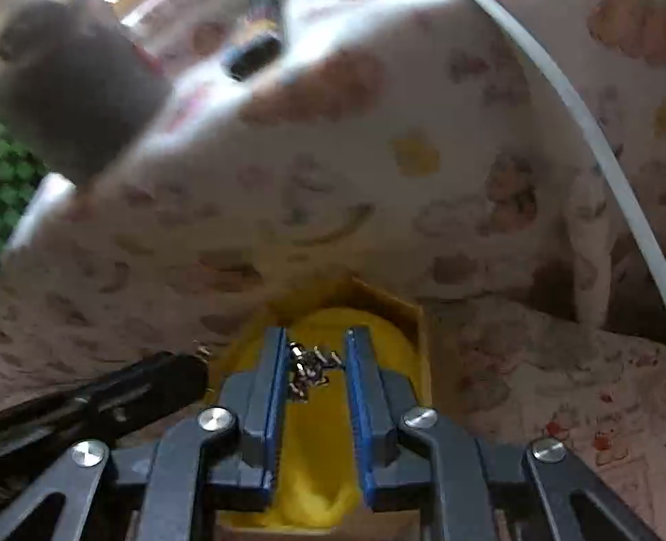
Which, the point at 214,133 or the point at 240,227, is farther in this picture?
the point at 240,227

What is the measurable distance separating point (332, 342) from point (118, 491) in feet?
0.45

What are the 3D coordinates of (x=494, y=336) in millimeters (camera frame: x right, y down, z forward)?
(77, 33, 190)

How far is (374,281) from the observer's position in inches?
7.69

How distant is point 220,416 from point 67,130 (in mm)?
149

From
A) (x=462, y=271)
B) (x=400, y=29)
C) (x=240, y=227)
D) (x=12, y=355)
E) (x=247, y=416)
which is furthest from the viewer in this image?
(x=12, y=355)

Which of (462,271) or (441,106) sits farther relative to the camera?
(462,271)

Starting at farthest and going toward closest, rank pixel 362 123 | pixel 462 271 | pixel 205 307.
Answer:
pixel 205 307, pixel 462 271, pixel 362 123

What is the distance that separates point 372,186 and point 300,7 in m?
0.07

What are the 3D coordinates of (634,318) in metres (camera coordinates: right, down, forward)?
(0.188, 0.035, 0.214)

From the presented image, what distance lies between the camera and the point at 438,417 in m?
0.08

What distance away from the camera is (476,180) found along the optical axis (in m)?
0.14

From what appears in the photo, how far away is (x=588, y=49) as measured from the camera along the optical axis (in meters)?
0.10

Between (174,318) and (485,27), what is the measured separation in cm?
21.1

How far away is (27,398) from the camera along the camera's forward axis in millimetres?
373

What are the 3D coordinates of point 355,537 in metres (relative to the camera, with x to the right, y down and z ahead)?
(0.009, 0.096, 0.129)

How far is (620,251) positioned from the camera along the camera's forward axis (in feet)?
0.57

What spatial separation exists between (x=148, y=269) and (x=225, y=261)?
4.3cm

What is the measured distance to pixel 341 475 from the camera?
0.477 ft

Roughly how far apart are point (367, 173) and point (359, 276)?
0.207 ft

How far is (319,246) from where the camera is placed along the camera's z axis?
17.3 cm

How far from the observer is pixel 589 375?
0.16m

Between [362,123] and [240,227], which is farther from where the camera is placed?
[240,227]
